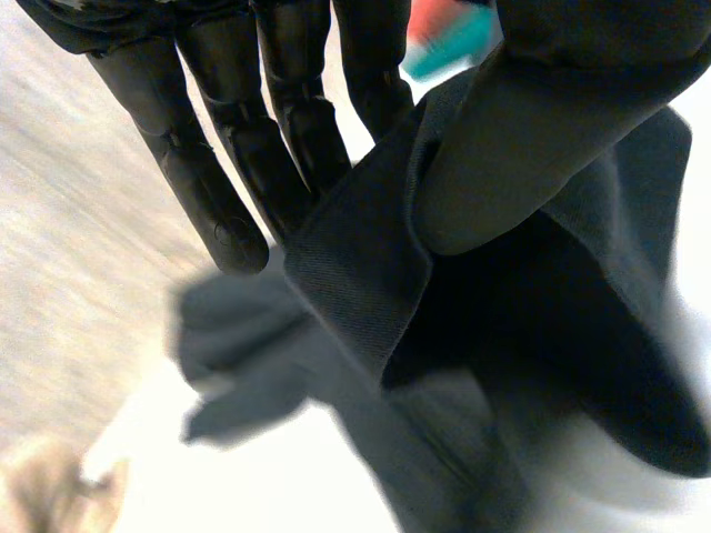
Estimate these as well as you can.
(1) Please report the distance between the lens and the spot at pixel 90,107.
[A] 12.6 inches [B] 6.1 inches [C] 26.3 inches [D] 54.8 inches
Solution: C
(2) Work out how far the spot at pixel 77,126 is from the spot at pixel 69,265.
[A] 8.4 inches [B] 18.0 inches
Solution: A
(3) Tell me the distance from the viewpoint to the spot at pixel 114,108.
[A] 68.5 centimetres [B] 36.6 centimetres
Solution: A
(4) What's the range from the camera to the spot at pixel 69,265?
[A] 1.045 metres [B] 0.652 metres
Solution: B
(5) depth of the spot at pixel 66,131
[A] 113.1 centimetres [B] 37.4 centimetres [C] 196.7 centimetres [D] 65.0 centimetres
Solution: D
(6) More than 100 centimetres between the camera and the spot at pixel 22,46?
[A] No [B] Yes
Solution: A
